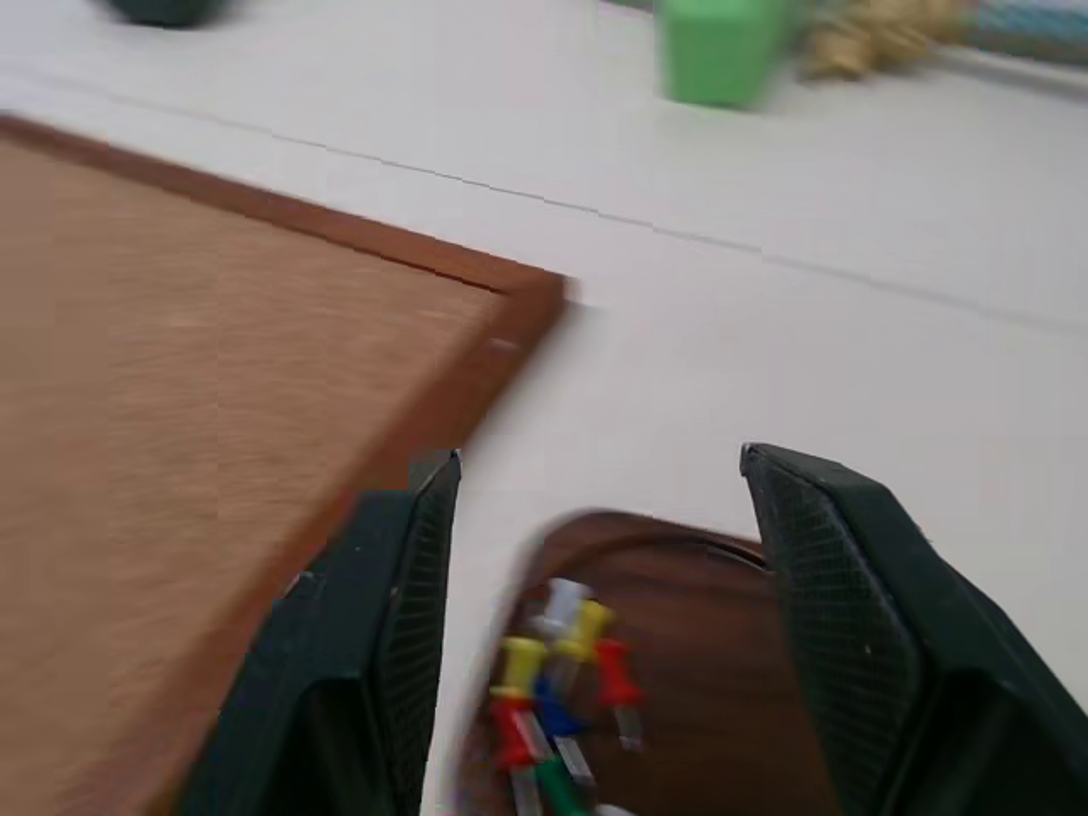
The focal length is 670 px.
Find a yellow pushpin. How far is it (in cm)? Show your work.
Pixel: (527, 653)
Endpoints: (512, 698), (527, 638)
Apparent span = sqrt((527 - 512)^2 + (698 - 638)^2) = 62 px
Physical span: about 1.3 cm
Depth = focal length * physical span / apparent span = 670 * 1.3 / 62 = 14.0 cm
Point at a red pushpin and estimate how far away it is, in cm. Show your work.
Pixel: (621, 696)
Endpoints: (616, 640), (624, 747)
Apparent span = sqrt((624 - 616)^2 + (747 - 640)^2) = 107 px
Physical span: about 2.3 cm
Depth = focal length * physical span / apparent span = 670 * 2.3 / 107 = 14.4 cm
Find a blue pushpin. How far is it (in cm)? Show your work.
Pixel: (561, 726)
Endpoints: (536, 682), (591, 772)
Apparent span = sqrt((591 - 536)^2 + (772 - 682)^2) = 105 px
Physical span: about 2.2 cm
Depth = focal length * physical span / apparent span = 670 * 2.2 / 105 = 14.0 cm
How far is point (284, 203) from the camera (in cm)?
29.1
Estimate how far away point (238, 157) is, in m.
0.348
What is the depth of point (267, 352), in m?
0.223
